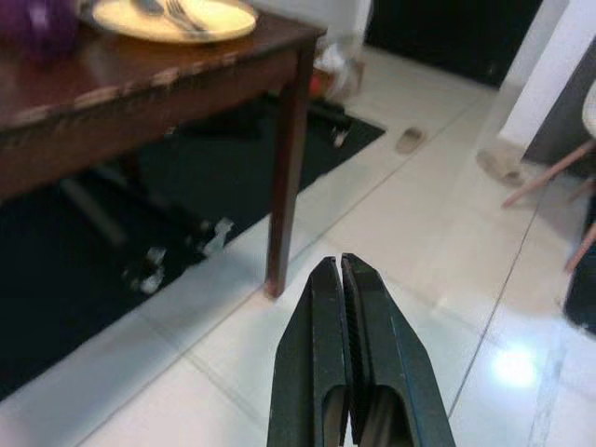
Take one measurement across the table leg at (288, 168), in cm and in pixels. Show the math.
Real size ≈ 5.0 cm
Edge pixels: (275, 167), (300, 170)
Size in the image = √((300 - 275)² + (170 - 167)²) = 25 px
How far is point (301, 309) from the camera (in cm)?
8.6
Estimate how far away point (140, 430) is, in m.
0.744
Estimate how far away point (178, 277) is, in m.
1.035
